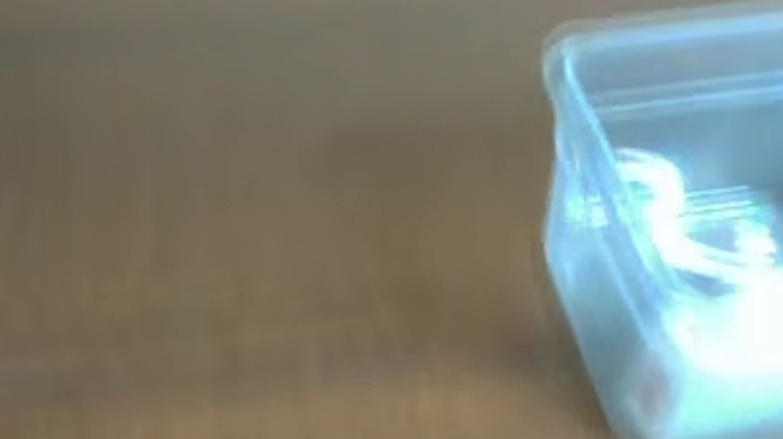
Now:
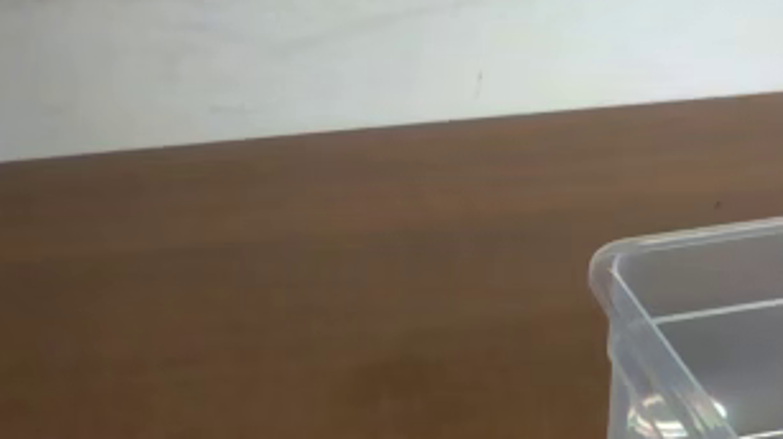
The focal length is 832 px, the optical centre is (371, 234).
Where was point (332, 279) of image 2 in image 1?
[300, 50]
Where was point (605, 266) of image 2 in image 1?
[558, 64]
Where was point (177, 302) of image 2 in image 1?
[148, 71]
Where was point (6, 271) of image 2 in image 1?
out of view
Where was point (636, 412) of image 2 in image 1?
[574, 193]
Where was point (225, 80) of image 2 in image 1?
out of view
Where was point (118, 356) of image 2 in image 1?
[95, 124]
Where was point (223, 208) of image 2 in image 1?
out of view
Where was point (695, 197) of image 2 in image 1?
out of view
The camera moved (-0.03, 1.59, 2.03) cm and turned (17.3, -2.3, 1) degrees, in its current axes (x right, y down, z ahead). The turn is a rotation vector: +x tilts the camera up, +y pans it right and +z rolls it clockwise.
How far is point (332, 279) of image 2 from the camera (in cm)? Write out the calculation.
Same point in image 1: (300, 50)
Lens distortion: small
Corrected for the turn = (300, 50) rotated by (-17.3, 2.3, -1) degrees = (334, 305)
Shift in y = 305 - 279 = 26 px
Pixels from centre = 305 - 234 = 71 px
Depth = (focal length * move down - pixels from centre * move ahead) / shift = (832 * 1.59 - 71 * 2.03) / 26 = (1322.88 - 144.13) / 26 = 1178.75 / 26 = 45.3 cm
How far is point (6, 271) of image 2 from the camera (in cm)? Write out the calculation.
Same point in image 1: out of view, so can't triangulate
Depth by eye: about 47.8 cm
